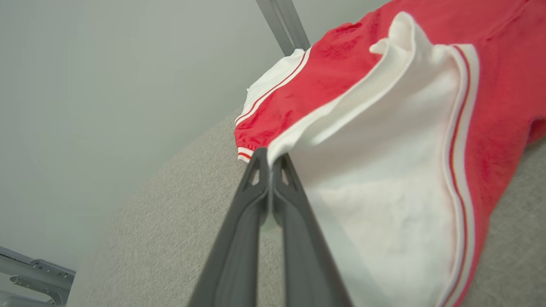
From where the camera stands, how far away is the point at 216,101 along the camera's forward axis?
643 mm

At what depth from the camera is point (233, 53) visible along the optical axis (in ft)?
1.94

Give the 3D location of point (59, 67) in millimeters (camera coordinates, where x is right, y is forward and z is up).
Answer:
(-459, 469, 185)

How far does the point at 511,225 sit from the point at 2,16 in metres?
0.76

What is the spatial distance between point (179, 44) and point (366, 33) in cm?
43.1

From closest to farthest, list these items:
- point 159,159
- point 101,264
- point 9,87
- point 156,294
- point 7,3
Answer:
point 156,294
point 101,264
point 7,3
point 9,87
point 159,159

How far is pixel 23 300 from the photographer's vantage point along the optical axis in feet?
2.01

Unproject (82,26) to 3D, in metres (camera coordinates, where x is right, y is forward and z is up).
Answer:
(-0.393, 0.448, 0.262)

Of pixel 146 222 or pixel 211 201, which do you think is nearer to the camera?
pixel 211 201

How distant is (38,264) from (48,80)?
0.61 metres

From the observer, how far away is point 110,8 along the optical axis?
1.477 ft

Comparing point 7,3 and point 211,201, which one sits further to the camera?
point 7,3

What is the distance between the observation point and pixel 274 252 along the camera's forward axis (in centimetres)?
17.4

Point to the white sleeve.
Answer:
(389, 169)

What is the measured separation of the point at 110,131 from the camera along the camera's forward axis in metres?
0.58

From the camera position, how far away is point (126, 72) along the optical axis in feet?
1.72

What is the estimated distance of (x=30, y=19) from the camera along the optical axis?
40.9 cm

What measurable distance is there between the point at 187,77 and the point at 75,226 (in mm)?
574
